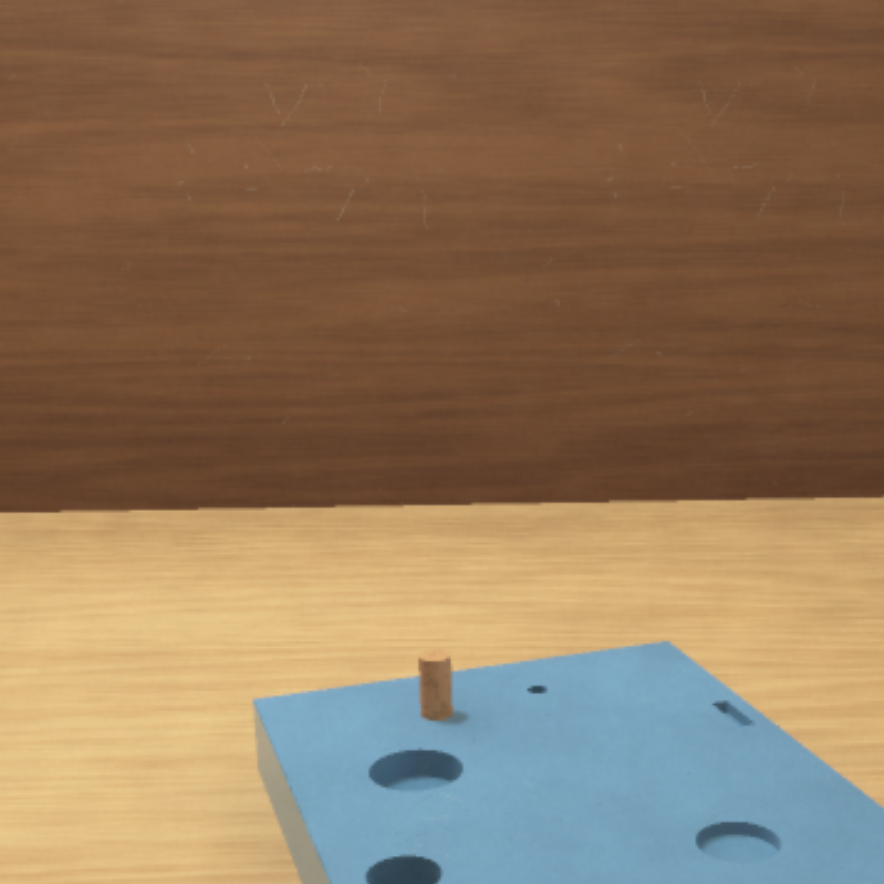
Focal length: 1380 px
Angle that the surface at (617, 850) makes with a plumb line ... 90°
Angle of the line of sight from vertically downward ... 78°
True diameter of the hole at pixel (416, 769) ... 3.0 cm
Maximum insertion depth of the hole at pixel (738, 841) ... 0.4 cm
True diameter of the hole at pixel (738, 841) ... 2.4 cm
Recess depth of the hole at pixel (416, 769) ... 1.0 cm
